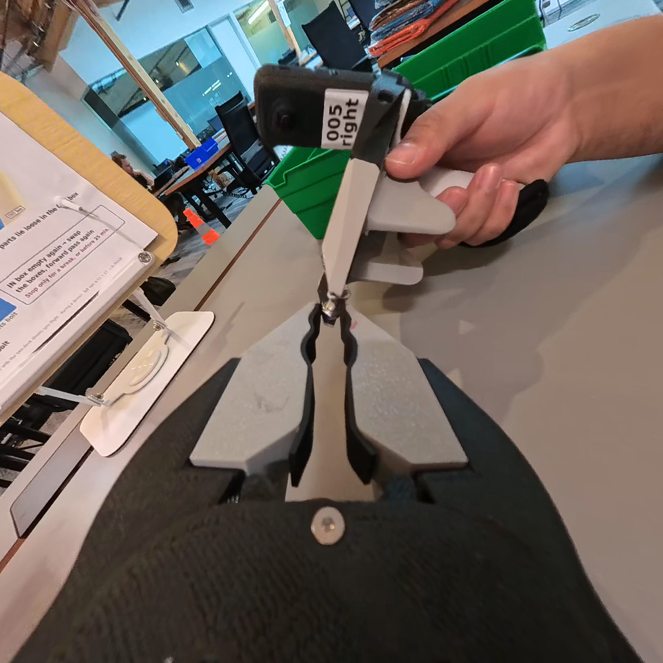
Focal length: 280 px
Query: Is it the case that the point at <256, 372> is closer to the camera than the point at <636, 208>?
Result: yes
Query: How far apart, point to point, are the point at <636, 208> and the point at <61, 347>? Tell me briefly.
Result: Best guess: 0.492 m.
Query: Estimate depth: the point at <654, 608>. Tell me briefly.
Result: Somewhere near 0.099 m.
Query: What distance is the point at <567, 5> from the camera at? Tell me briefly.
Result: It's roughly 2.366 m from the lens.
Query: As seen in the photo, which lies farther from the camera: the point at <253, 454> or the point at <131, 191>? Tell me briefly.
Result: The point at <131, 191>, I'd say.
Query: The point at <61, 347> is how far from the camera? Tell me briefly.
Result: That's 0.269 m.
